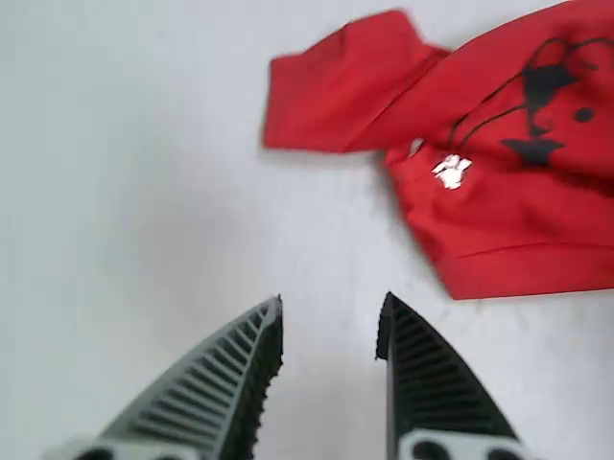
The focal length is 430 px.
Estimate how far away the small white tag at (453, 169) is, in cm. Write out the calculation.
True size ≈ 1.9 cm
Endpoints: (442, 181), (464, 159)
Size in the image = √((464 − 442)² + (181 − 159)²) = 31 px
Distance = focal length × true size ÷ size in the image = 430 × 1.9 ÷ 31 = 26.4 cm
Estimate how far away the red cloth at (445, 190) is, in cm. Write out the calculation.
True size ≈ 15.8 cm
Endpoints: (437, 48), (451, 294)
Size in the image = √((451 − 437)² + (294 − 48)²) = 246 px
Distance = focal length × true size ÷ size in the image = 430 × 15.8 ÷ 246 = 27.6 cm
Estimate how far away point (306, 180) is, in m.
0.303
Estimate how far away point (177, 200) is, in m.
0.332
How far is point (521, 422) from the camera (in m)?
0.248
